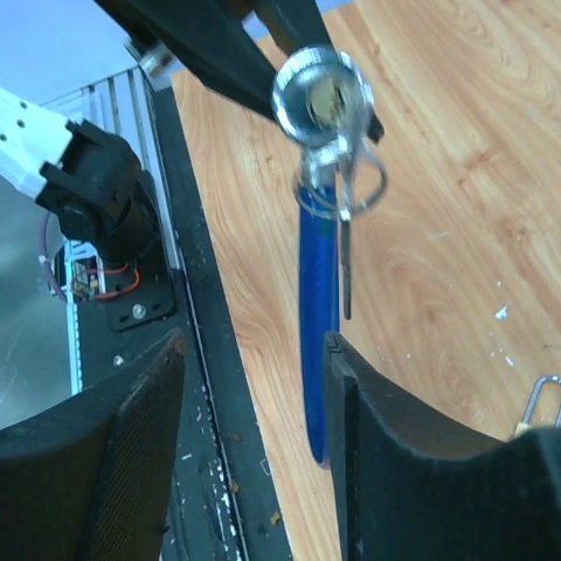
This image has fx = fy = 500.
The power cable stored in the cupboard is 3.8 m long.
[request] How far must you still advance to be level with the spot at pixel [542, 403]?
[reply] 3.7 inches
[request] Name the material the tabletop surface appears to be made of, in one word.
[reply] Wood
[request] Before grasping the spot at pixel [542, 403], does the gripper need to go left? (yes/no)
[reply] no
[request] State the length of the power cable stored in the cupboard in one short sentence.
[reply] The power cable is 3.8 m long.
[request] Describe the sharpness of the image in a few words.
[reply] Slightly soft and grainy
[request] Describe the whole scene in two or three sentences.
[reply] Two dark gripper fingers reach in from the bottom of the view over a light wood-grain tabletop. Between and beyond them is a long blue object with shiny metal rings at its top, close to another dark gripper-like part. On the left, a white and black robot arm is mounted beside a metal frame at the table's edge.
